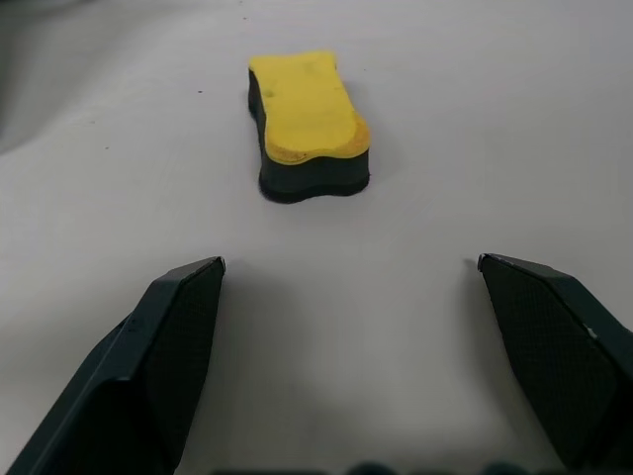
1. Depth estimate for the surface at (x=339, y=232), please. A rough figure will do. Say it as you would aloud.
twelve centimetres
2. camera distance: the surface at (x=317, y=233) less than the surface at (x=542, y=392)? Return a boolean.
false
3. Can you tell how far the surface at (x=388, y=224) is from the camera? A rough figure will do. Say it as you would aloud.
twelve centimetres
